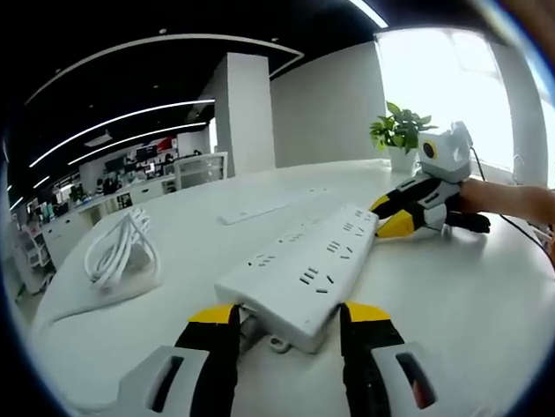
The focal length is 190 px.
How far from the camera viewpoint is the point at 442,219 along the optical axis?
0.162 metres

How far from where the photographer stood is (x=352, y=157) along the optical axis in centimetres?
240.9

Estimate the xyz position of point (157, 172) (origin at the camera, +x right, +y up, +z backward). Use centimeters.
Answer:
(-299.6, 93.8, -390.0)

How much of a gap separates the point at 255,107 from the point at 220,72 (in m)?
0.890

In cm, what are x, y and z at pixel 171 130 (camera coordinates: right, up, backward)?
(-307.7, 227.4, -444.1)

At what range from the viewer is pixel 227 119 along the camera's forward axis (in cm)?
235.5

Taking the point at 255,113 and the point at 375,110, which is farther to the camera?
the point at 255,113

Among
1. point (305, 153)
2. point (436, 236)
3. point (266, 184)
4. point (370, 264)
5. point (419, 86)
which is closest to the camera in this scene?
point (370, 264)

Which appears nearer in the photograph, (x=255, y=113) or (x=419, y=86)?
(x=419, y=86)

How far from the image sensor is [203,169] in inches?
53.11

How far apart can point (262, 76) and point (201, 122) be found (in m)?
3.000

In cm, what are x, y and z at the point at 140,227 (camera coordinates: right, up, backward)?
(-21.2, -2.6, -23.0)

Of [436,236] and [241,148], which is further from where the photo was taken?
[241,148]

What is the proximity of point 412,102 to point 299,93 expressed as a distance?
6.187 ft

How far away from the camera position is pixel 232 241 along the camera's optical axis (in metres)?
0.254

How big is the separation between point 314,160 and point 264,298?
3.053 m

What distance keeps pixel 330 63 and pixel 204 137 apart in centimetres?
386.0

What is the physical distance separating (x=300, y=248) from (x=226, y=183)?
63.4cm

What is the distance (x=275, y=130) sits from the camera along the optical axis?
351.6cm

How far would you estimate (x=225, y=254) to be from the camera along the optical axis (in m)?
0.221

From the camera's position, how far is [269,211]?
1.190ft

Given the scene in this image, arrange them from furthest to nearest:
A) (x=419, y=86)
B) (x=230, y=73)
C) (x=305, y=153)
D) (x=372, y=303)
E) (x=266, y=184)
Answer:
1. (x=305, y=153)
2. (x=230, y=73)
3. (x=419, y=86)
4. (x=266, y=184)
5. (x=372, y=303)

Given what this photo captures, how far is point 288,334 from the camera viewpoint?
3.63 inches
